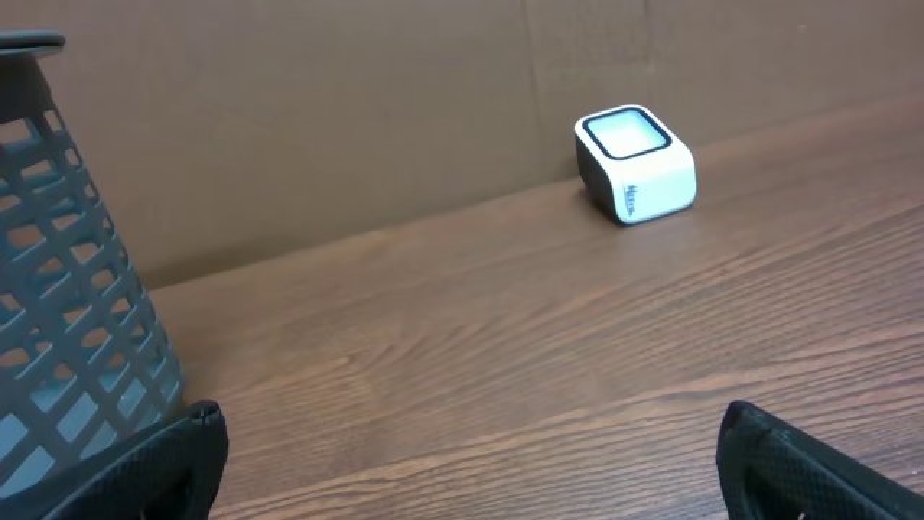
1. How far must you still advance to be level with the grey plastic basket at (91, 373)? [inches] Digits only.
5.5
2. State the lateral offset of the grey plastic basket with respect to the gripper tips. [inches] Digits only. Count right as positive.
-8.4
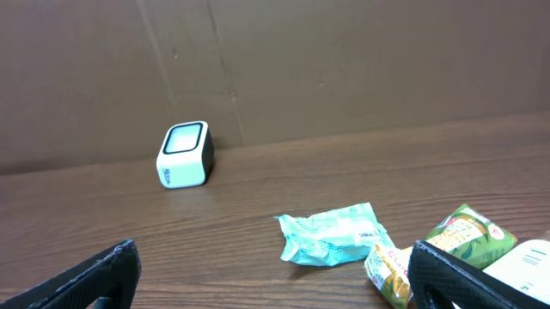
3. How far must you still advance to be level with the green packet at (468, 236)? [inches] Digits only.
5.0
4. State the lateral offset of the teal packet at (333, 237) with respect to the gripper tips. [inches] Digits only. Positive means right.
2.7
